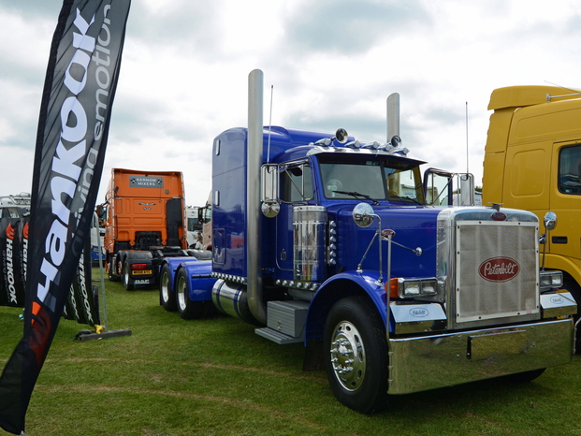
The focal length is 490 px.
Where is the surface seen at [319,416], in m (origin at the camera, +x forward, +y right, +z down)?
(4.02, 0.24, 1.65)

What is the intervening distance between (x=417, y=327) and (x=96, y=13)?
3307mm

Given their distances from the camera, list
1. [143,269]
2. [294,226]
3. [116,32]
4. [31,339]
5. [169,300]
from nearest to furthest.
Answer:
[31,339]
[116,32]
[294,226]
[169,300]
[143,269]

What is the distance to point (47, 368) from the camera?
544 centimetres

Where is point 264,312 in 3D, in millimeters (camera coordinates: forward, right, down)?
(5916, -319, 1146)

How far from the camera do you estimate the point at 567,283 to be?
5883 mm

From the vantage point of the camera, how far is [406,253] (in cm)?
435

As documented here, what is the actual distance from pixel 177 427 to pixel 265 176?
8.26ft

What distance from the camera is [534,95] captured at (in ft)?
21.2

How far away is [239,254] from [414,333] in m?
3.00

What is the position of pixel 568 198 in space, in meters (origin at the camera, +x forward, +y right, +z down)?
(5.79, 3.33, -0.23)

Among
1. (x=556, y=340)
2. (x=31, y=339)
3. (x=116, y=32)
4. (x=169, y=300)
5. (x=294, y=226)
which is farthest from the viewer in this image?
(x=169, y=300)

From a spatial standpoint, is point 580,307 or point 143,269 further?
point 143,269

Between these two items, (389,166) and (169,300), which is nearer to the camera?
(389,166)

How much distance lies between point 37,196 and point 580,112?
588 cm

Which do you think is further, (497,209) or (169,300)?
(169,300)

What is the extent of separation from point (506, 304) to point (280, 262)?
2603 mm

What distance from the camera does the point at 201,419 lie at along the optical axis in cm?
399

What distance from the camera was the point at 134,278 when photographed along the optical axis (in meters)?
12.7

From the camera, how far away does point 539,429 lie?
3.75 meters

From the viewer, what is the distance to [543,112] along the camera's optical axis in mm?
6189

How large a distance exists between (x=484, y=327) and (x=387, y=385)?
3.32 ft

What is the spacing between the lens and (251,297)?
586 centimetres
